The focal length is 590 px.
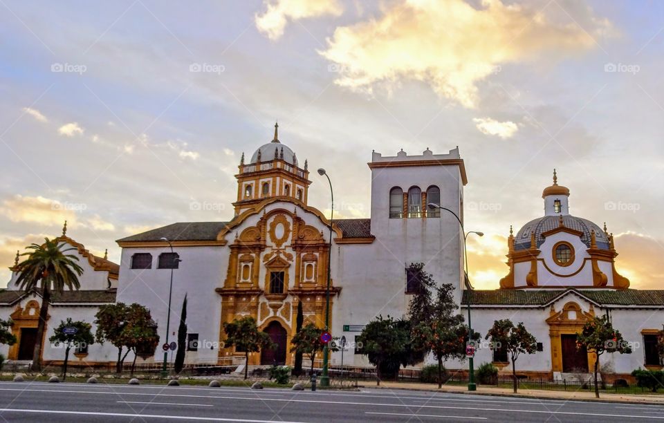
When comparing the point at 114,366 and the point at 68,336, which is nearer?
the point at 68,336

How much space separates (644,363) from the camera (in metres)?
39.7

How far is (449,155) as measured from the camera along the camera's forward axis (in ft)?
156

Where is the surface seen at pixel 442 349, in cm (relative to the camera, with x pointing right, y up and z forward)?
(620, -775, 3328)

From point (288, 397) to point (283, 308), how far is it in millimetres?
27141

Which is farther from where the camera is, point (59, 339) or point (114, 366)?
point (114, 366)

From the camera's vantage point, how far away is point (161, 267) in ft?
162

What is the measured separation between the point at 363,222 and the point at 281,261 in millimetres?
7611

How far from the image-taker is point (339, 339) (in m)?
44.4

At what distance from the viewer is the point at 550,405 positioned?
21.3m

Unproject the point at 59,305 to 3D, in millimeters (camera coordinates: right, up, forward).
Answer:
(-22782, -7845, 49594)

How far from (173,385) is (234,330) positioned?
31.6 feet

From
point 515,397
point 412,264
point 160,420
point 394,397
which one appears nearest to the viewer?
point 160,420

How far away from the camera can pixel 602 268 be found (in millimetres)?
51125

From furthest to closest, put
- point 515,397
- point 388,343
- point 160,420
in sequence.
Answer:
point 388,343 → point 515,397 → point 160,420

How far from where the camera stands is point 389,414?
1525 centimetres

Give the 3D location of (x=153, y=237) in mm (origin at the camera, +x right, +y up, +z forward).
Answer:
(-15162, -2208, 50438)

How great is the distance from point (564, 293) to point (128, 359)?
1325 inches

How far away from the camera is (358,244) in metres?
46.6

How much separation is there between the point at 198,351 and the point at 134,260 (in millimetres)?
9975

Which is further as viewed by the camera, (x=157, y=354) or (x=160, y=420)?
(x=157, y=354)

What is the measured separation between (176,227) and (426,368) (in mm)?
26532

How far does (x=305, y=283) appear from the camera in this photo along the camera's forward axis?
46.8 metres
